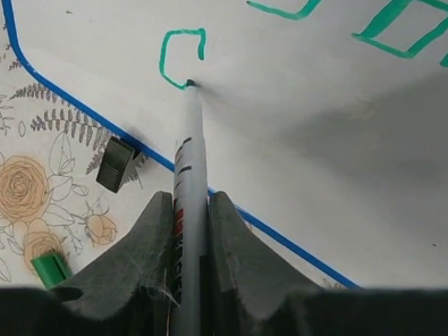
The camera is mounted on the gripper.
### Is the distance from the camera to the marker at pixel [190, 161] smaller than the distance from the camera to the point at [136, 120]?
yep

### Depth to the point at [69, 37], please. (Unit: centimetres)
21.2 cm

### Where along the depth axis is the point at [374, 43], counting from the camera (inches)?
5.4 in

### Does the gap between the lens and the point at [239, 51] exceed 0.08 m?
yep

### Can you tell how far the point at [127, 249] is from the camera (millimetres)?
98 mm

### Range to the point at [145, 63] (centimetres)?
19.6 cm

